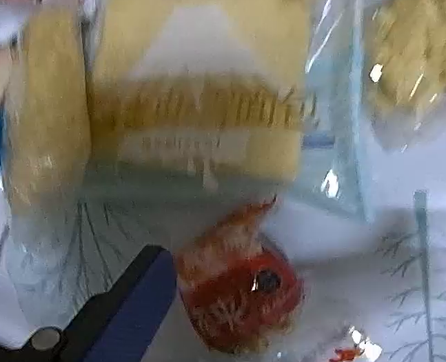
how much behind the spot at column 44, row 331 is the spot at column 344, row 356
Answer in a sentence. The spot at column 344, row 356 is 9 cm farther back.
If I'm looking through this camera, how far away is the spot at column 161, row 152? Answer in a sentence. The spot at column 161, row 152 sits about 18 cm away.
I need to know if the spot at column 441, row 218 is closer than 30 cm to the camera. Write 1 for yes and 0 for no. 1
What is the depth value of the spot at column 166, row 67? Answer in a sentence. That's 18 cm.
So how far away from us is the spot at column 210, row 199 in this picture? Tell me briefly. Maybe 18 cm.
